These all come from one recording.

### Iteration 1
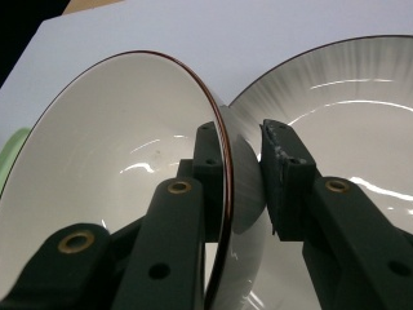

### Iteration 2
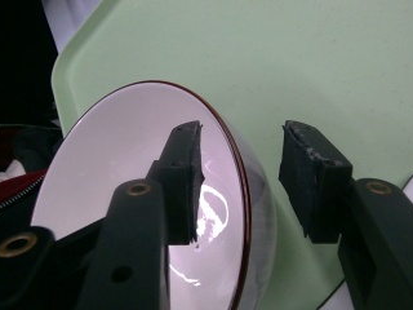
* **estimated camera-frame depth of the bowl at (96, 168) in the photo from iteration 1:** 7.5 inches
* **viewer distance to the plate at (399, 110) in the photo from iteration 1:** 6.1 inches
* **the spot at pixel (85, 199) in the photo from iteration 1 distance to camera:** 7.5 inches
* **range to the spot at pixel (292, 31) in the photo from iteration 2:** 6.2 inches
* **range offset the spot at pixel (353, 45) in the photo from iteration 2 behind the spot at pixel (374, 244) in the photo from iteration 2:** 3.1 inches
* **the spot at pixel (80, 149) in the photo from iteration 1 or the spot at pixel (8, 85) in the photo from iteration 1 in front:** The spot at pixel (80, 149) in the photo from iteration 1
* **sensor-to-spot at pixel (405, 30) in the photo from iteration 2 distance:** 4.9 inches
